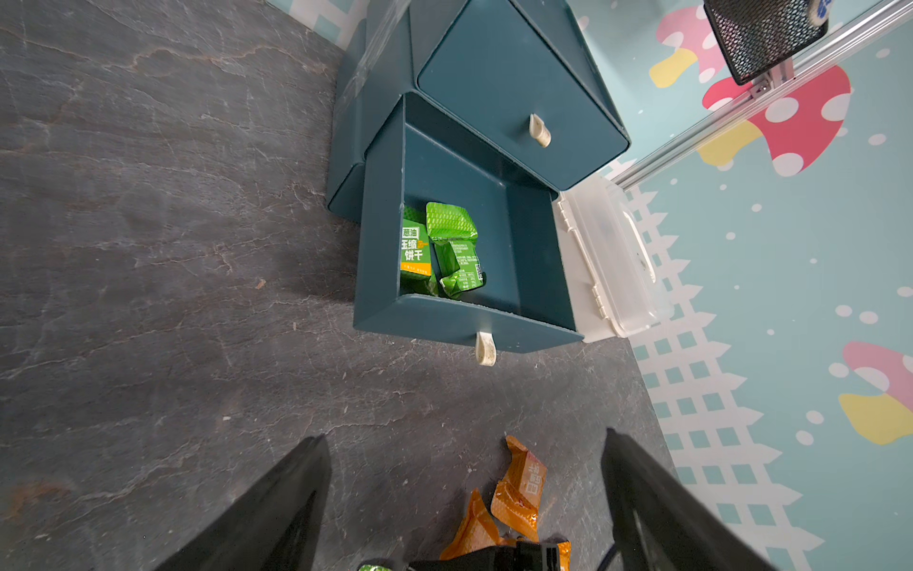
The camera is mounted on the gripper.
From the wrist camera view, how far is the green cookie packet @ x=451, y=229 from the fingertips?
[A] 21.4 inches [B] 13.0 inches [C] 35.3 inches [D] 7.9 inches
[D]
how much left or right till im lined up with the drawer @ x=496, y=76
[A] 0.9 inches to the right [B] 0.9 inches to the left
[A]
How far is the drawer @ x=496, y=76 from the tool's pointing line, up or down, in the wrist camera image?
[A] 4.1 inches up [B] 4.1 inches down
[A]
